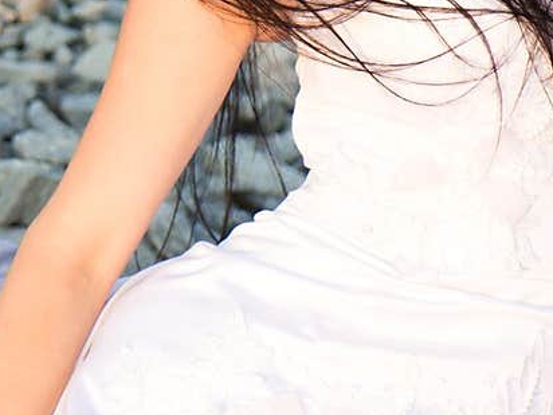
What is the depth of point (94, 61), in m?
4.223
